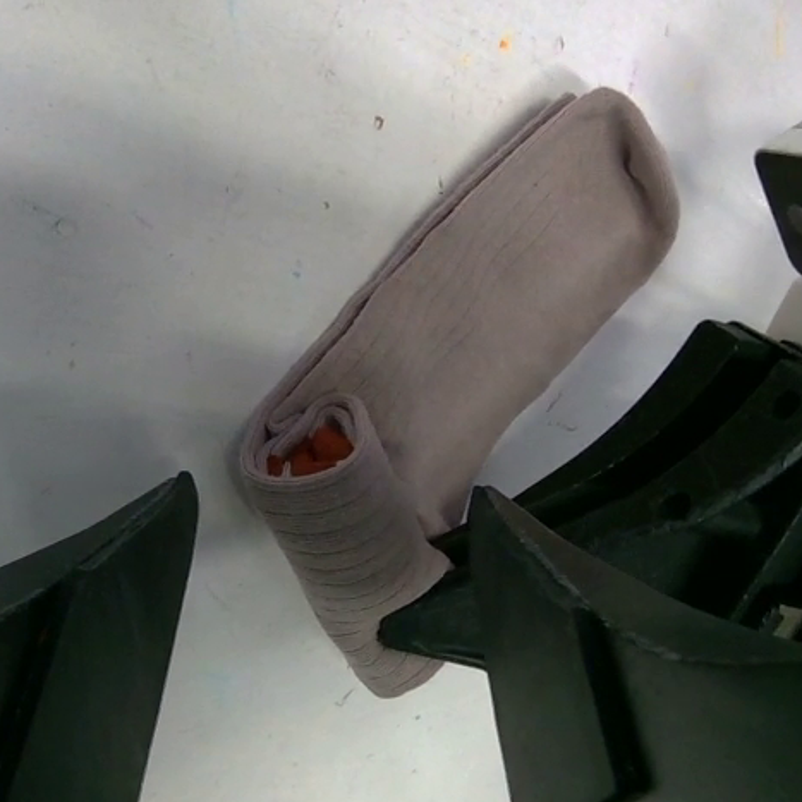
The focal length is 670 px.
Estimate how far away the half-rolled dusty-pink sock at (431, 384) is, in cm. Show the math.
True size ≈ 16.3 cm
Endpoints: (311, 603), (593, 92)
Size in pixels = √((593 − 311)² + (603 − 92)²) = 584 px
Depth = focal length × true size ÷ size in pixels = 670 × 16.3 ÷ 584 = 18.7 cm
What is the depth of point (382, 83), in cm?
15.3
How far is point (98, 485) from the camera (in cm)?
14.7
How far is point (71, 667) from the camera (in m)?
0.09
